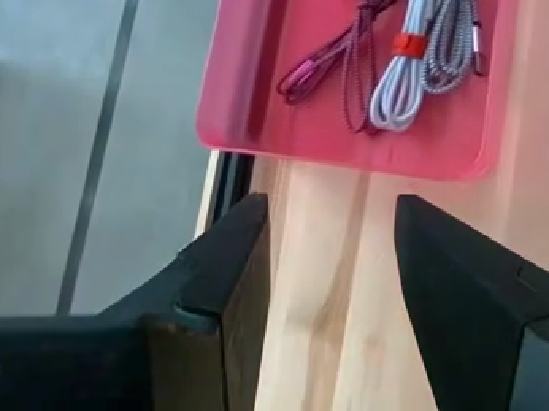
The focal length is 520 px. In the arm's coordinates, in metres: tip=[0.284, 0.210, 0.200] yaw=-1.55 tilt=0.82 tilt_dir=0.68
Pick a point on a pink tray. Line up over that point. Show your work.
Pink tray: pixel (286, 10)
Spot straight below the gripper: (527, 252)
Offset right in the image ≈ -0.151 m
Offset up in the image ≈ 0.184 m
Image right, in the arm's axes = (cos(yaw), sin(yaw)) = (cos(-1.55), sin(-1.55)) = (0.021, -1.000)
Image up, in the arm's axes = (-sin(yaw), cos(yaw)) = (1.000, 0.021)
Move = offset right × image right + offset up × image up = -0.151 × (0.021, -1.000) + 0.184 × (1.000, 0.021) = (0.181, 0.155) m
Target = tip + move = (0.284, 0.210) + (0.181, 0.155) = (0.465, 0.365) m
Distance to move = √(0.181² + 0.155²) = 0.238 m
Lined up to begin with (within 0.02 m)? 0.238 ≥ 0.02, so no
